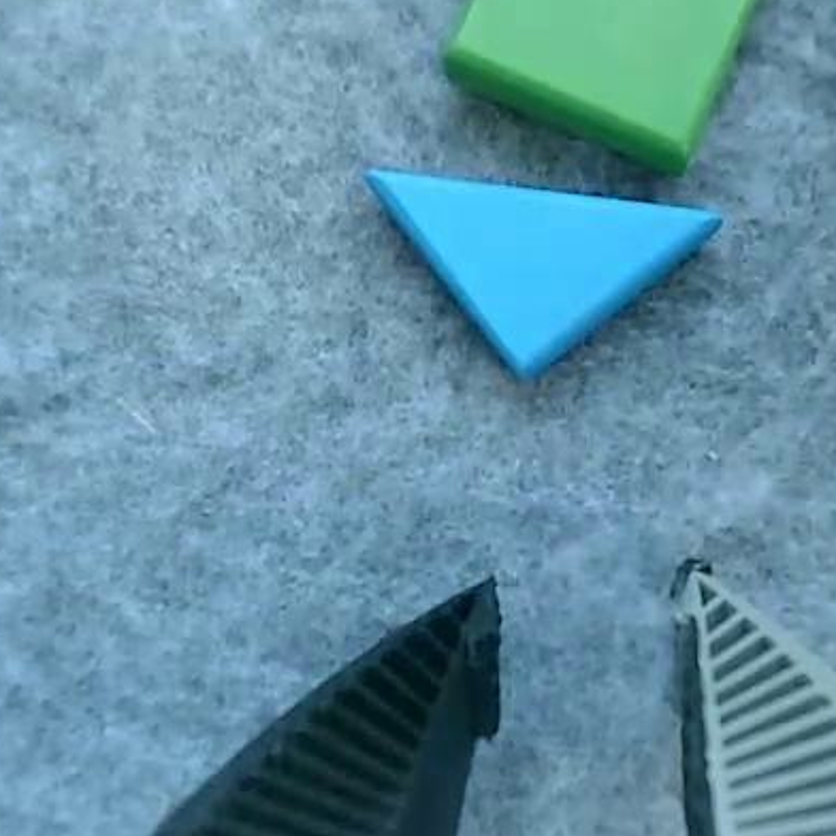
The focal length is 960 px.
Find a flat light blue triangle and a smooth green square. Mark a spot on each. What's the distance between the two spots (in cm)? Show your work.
Flat light blue triangle: pixel (540, 252), depth ≈ 12.2 cm
Smooth green square: pixel (606, 30), depth ≈ 12.2 cm
Difference in the image plane ≈ 2.9 cm
Depth difference = 12.2 − 12.2 = 0.0 cm
Total distance = √(difference in the image plane² + depth difference²) = √(2.9² + 0.0²) = 2.9 cm
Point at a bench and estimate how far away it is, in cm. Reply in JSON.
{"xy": [126, 423], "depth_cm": 12.8}
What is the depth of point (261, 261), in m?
0.129
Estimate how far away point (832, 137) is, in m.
0.131
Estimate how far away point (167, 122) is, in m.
0.131
